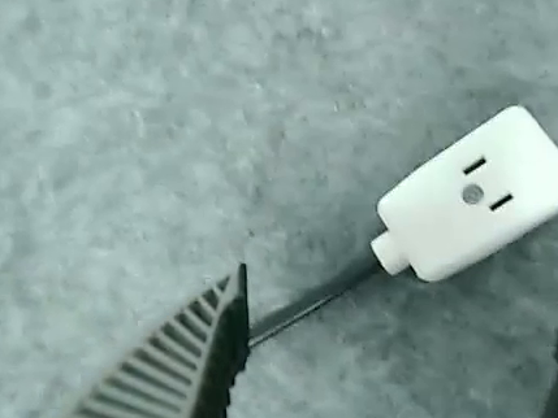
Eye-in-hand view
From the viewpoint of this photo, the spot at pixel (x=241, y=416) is 18.2 cm away.
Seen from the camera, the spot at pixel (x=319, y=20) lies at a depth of 20.8 cm.
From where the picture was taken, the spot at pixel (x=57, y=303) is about 20.6 cm away.
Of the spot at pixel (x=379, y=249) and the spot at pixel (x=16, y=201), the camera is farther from the spot at pixel (x=16, y=201).
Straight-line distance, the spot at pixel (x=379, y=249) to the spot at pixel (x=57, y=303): 11.2 cm.
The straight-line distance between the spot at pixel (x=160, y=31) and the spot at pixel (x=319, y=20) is 6.1 cm.
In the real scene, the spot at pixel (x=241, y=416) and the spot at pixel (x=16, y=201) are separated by 11.3 cm, point to point.
